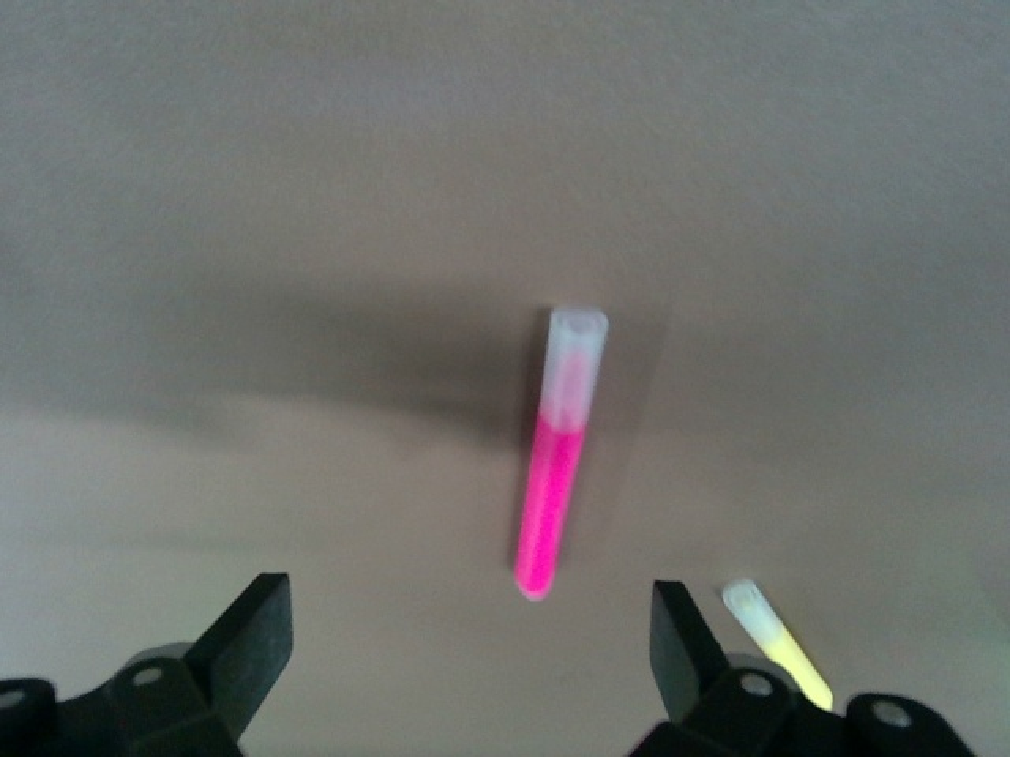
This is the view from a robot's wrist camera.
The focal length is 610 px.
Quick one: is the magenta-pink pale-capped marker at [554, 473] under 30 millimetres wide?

yes

